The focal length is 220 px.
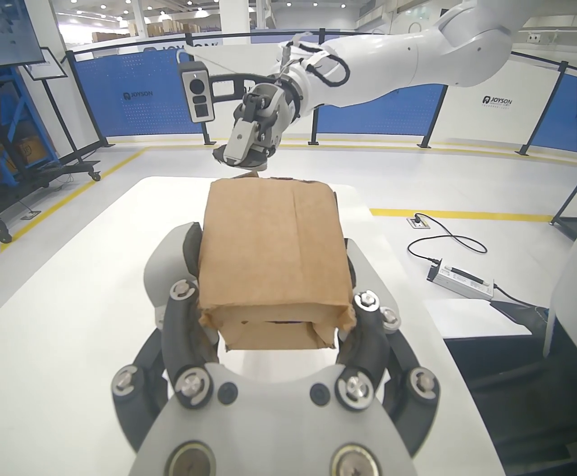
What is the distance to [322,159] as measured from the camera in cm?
246.9

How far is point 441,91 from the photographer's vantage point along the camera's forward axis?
95.16 inches

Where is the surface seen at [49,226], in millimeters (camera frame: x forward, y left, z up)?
(1457, 1635, 112)

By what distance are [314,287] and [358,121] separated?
3.255 metres

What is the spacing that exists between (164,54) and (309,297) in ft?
10.942

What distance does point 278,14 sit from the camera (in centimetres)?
368.1

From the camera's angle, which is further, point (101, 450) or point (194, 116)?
point (194, 116)

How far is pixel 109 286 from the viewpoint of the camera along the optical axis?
308mm

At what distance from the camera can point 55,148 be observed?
224.2 centimetres

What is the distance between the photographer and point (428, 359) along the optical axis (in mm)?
239

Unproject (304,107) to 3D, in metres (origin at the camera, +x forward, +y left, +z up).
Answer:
(0.313, -0.044, 0.200)

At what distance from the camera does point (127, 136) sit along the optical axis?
116.19 inches

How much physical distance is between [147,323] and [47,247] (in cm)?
164.9

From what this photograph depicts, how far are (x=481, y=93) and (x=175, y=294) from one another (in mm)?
3882

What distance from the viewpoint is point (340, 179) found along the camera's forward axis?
2070 mm

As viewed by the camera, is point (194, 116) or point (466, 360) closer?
point (194, 116)

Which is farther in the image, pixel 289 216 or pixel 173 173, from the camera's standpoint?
pixel 173 173

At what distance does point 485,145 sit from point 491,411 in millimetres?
3780

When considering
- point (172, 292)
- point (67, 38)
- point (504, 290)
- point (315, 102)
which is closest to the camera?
point (172, 292)

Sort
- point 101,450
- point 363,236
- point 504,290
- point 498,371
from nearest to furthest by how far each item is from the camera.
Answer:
point 101,450, point 363,236, point 498,371, point 504,290

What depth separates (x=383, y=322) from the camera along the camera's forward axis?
0.276 ft

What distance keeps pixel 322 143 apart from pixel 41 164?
3265mm

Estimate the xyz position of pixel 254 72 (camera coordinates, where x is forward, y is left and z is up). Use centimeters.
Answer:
(237.6, 23.8, 192.6)
